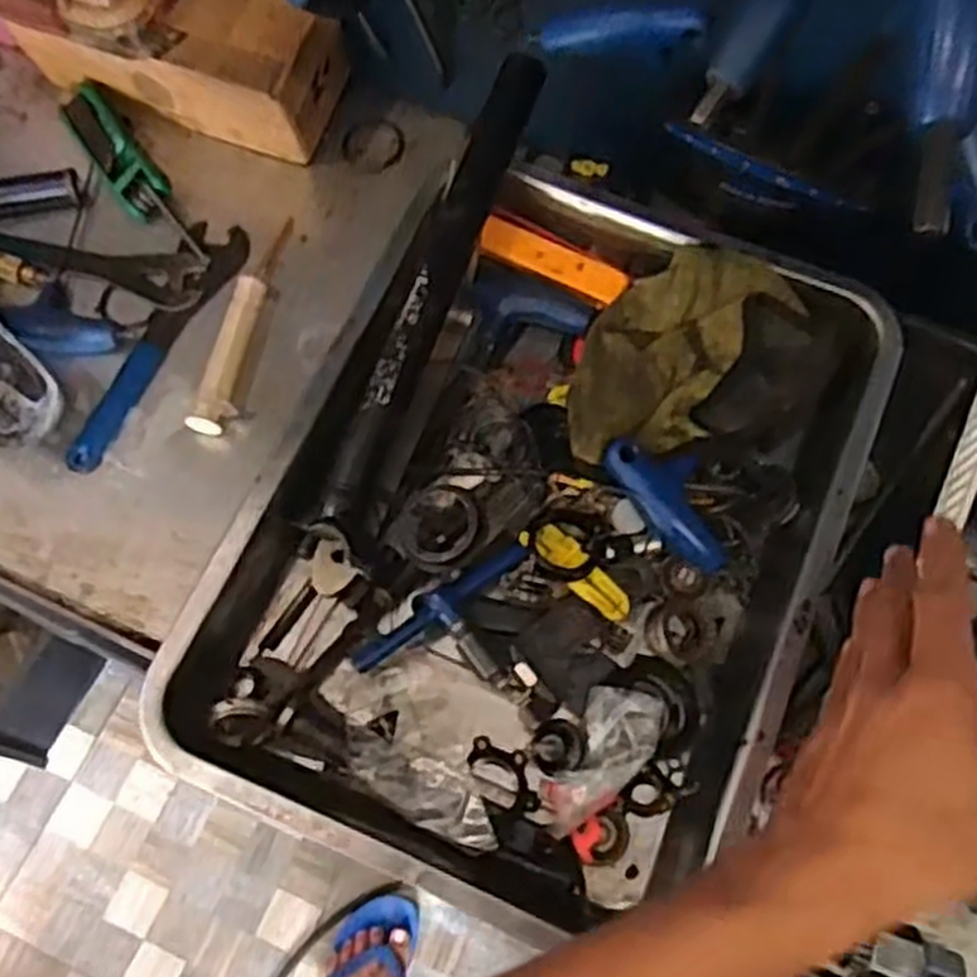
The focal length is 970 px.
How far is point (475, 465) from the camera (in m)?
0.493
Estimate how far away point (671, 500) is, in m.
0.520
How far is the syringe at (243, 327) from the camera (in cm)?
64.0
